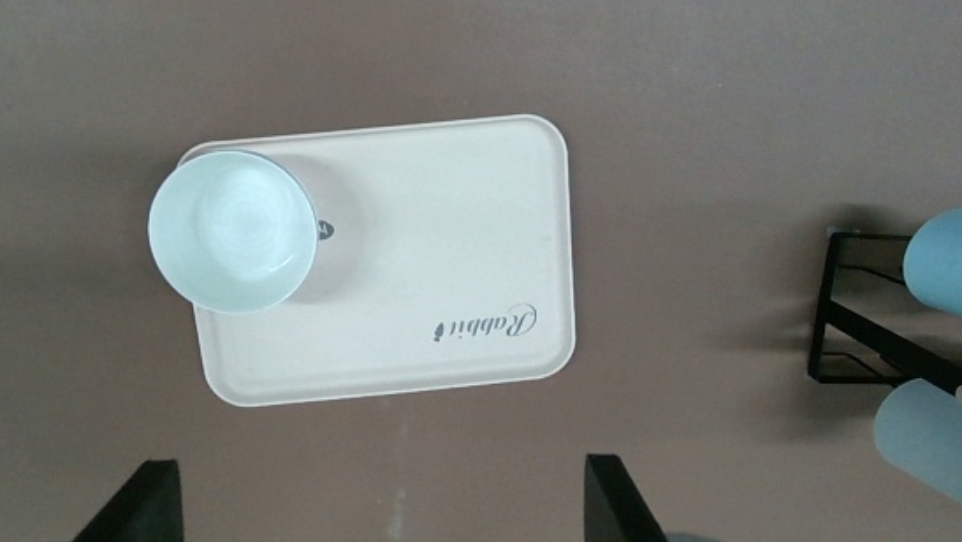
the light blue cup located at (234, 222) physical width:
118 mm
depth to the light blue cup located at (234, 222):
526 mm
